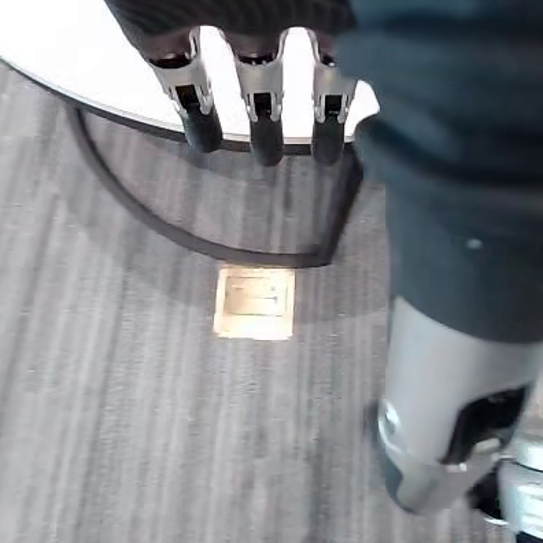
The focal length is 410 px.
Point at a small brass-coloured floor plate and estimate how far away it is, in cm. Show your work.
Pixel: (254, 300)
Edge pixels: (216, 300), (294, 306)
Apparent size = √((294 - 216)² + (306 - 300)²) = 78 px
Physical size ≈ 12.7 cm
Depth = focal length × physical size / apparent size = 410 × 12.7 / 78 = 66.8 cm
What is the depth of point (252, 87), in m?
0.156
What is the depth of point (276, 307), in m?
0.673
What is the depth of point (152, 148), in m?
0.739
